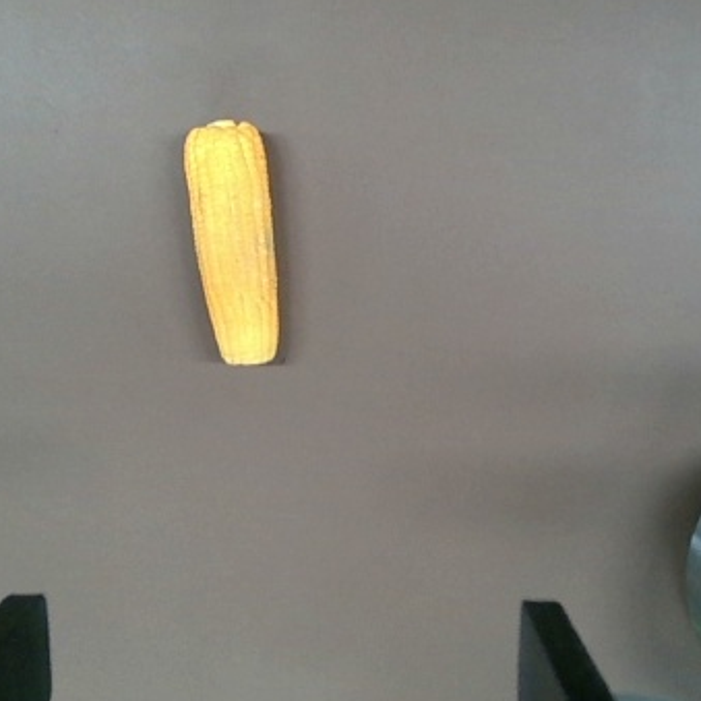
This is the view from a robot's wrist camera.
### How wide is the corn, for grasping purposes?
0.048 meters, roughly.

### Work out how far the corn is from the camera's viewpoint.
0.484 meters or so.

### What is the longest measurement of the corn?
0.155 meters end to end.

